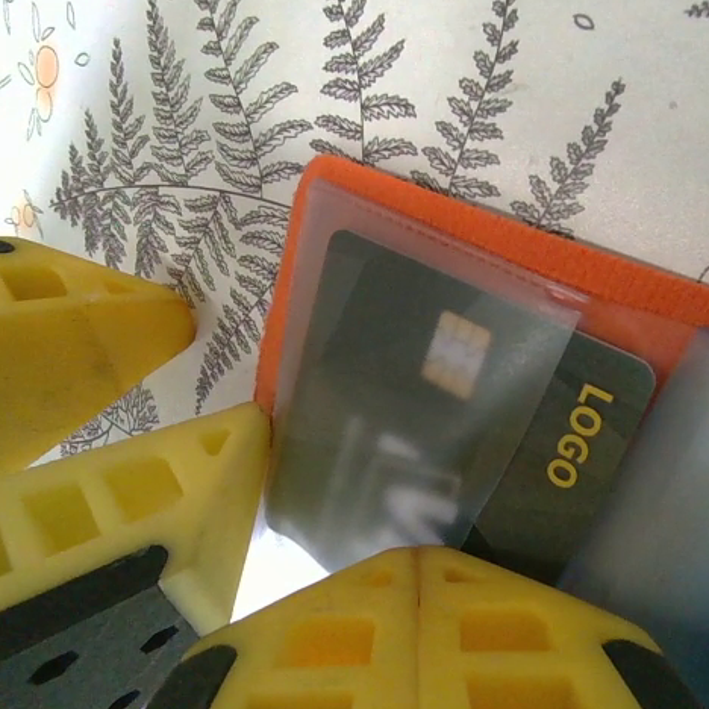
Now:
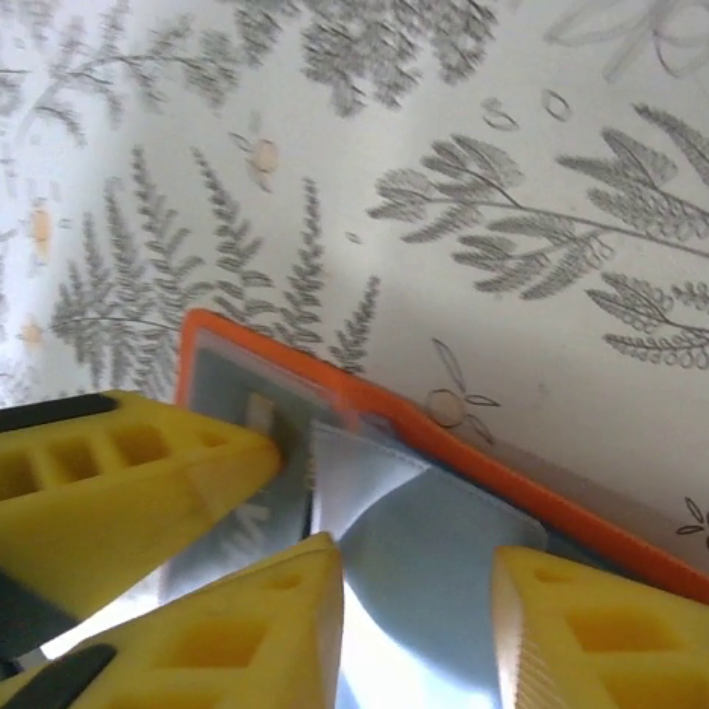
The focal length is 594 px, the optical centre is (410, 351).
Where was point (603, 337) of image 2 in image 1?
out of view
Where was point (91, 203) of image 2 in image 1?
[121, 25]
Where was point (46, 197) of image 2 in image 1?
[55, 26]
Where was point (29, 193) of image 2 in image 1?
[32, 23]
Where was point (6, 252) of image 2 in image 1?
out of view
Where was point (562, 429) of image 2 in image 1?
out of view
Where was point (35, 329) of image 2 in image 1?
[31, 209]
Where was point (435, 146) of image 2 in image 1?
out of view
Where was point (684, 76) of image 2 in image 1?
out of view
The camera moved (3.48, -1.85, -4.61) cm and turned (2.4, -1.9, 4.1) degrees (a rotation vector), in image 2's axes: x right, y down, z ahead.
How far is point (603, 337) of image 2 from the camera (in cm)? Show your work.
Same point in image 1: out of view, so can't triangulate
Depth ~ 9.7 cm
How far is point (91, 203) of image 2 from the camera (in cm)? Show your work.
Same point in image 1: (121, 25)
Lens distortion: small
Corrected for the turn = (121, 25) rotated by (-2.4, 1.9, -4.1) degrees = (130, 81)
Shift in y = 81 - 203 = -122 px
Pixels from centre = 81 - 351 = -270 px
Depth = (focal length * move down - pixels from centre * move ahead) / shift = (594 * (-1.85) - (-270) * (-4.61)) / (-122) = (-1098.9 - 1244.7) / (-122) = -2343.6 / (-122) = 19.2 cm
